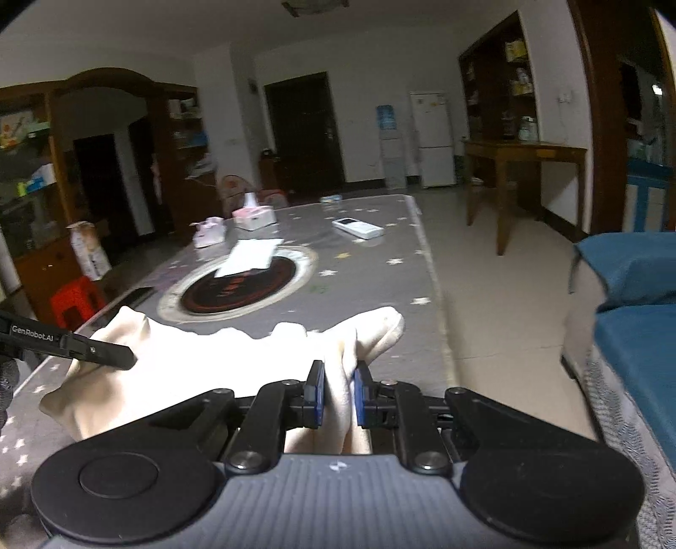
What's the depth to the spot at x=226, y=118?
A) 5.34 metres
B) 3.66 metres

B) 3.66 metres

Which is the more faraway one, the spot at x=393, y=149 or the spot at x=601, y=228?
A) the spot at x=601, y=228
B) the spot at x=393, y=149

B) the spot at x=393, y=149

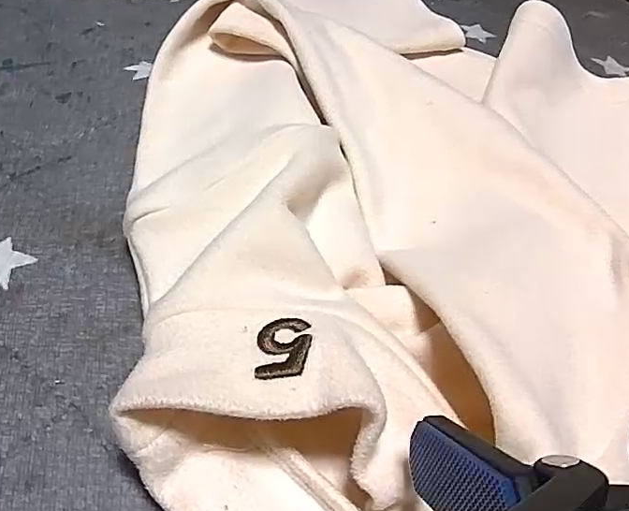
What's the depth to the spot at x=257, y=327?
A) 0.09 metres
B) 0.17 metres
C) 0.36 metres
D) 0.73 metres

B) 0.17 metres

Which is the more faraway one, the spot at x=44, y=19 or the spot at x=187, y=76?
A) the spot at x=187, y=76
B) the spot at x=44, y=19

B) the spot at x=44, y=19

